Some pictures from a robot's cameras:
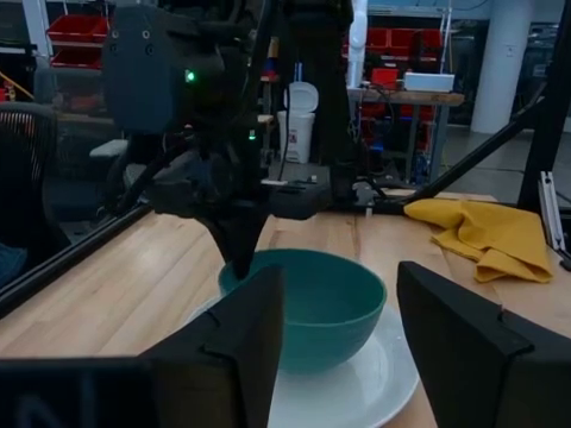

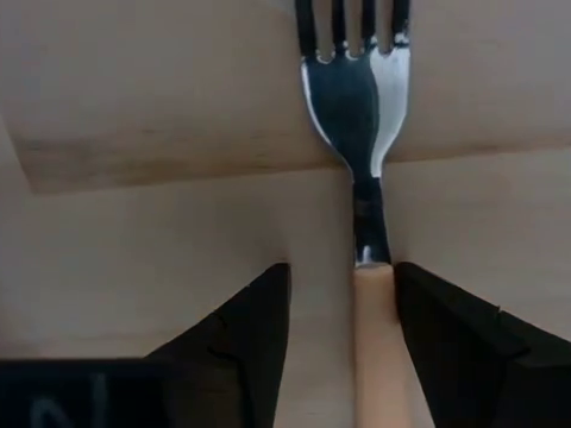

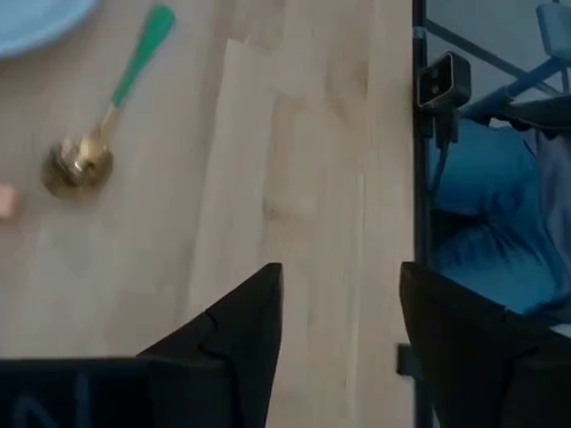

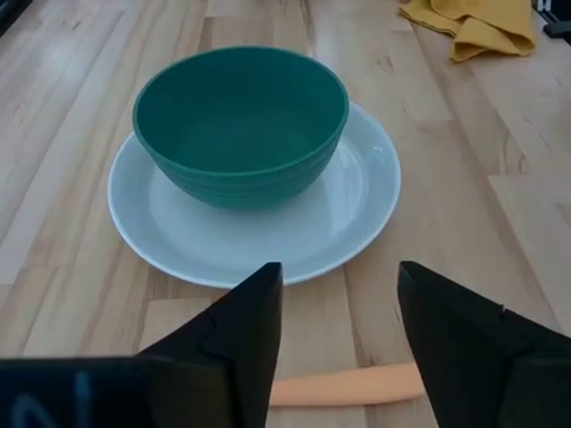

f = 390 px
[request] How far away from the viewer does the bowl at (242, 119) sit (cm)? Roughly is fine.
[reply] 34 centimetres
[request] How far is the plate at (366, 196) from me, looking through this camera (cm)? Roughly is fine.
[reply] 30 centimetres
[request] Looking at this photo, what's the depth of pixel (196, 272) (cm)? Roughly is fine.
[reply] 25 centimetres
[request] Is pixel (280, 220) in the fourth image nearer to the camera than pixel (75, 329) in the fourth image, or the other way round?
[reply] pixel (75, 329) in the fourth image
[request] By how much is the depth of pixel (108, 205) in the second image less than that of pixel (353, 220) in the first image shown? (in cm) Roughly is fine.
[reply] 65 centimetres
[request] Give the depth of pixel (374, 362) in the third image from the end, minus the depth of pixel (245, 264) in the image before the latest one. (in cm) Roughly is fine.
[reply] -18 centimetres
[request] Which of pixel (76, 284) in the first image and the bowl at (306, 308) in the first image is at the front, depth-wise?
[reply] the bowl at (306, 308) in the first image
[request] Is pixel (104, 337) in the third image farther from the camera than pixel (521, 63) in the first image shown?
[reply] no
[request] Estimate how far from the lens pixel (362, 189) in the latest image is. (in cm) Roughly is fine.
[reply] 31 centimetres
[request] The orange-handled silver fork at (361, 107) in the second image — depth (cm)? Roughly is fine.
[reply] 9 centimetres
